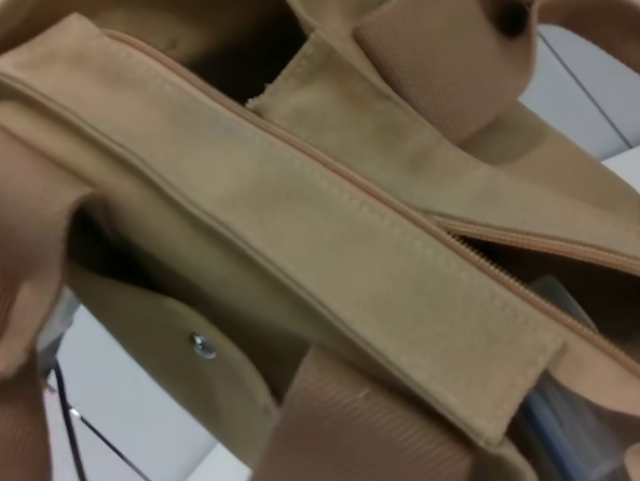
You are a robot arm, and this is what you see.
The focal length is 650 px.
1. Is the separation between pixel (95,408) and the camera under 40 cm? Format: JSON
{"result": false}
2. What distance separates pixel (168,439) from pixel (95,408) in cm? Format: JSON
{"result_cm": 9.0}
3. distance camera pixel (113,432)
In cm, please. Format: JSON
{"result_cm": 74.2}
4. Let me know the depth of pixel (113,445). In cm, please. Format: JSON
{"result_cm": 74.7}
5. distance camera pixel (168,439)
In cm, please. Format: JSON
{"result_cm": 75.9}
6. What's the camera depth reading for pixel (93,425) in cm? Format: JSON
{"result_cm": 73.5}
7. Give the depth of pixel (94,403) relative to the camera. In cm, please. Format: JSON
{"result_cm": 73.7}
